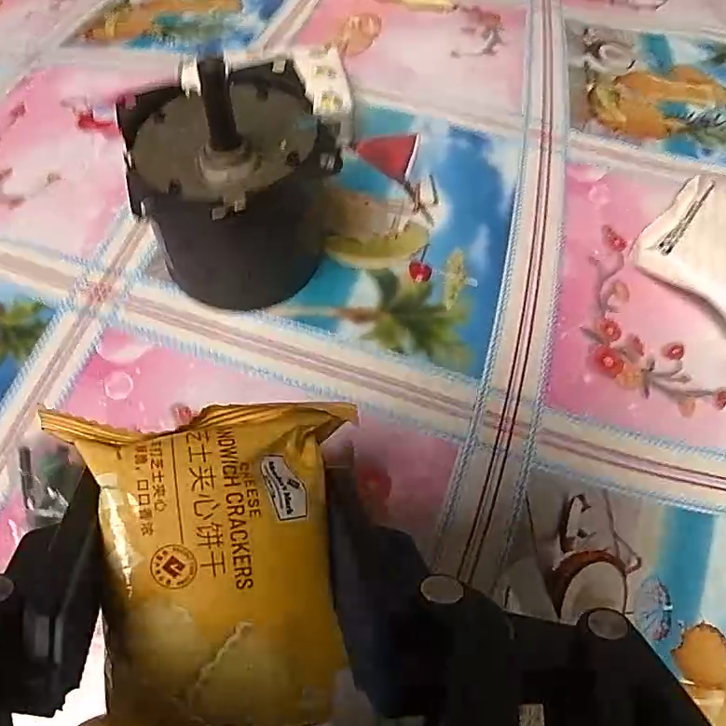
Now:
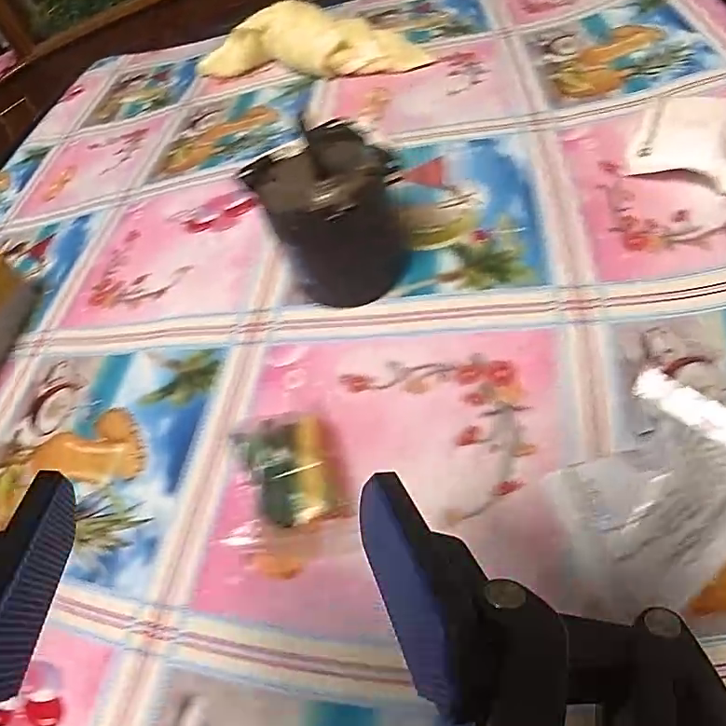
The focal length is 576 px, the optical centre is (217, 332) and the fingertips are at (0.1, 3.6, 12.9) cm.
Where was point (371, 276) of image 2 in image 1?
[254, 281]
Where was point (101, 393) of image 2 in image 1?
out of view
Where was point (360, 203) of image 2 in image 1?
[255, 204]
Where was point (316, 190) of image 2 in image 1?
[209, 162]
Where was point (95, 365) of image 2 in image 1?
out of view
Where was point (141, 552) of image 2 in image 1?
out of view
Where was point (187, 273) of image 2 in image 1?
[54, 185]
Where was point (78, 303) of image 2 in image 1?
out of view
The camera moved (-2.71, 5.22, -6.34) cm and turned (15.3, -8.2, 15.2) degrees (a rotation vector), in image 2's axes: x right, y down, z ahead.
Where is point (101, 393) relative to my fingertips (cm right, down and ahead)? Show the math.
Same point in image 1: out of view, so can't triangulate
Estimated depth ≈ 29.4 cm
Right of the camera = (x - centre x) × depth / focal length = (101 - 217) × 29.4 / 576 = -5.9 cm
Down from the camera = (y - centre y) × depth / focal length = (393 - 332) × 29.4 / 576 = 3.1 cm
Offset = (right, down, depth) - fingertips = (-5.9, 3.1, 29.4) - (0.1, 3.6, 12.9) = (-6.0, -0.5, 16.5) cm
Between the fingers? no
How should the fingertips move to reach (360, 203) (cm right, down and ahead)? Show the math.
Same point in image 1: (255, 204)
Lens distortion: small
Without the rotation = (255, 204) rotated by (-15.3, 8.2, -15.2) degrees = (322, 341)
Parallax in y = 341 - 203 = 138 px
Pixels from centre = 341 - 332 = 9 px
Depth = (focal length × move down - pixels from centre × move ahead) / parallax = (576 × 5.22 - 9 × (-6.34)) / 138 = (3006.72 - (-57.06)) / 138 = 3063.78 / 138 = 22.2 cm
Right of the camera ≈ 5.7 cm
Down from the camera ≈ -5.2 cm
Offset = (right, down, depth) - fingertips = (5.7, -5.2, 22.2) - (0.1, 3.6, 12.9) = (5.6, -8.8, 9.3) cm
Between the fingers? no
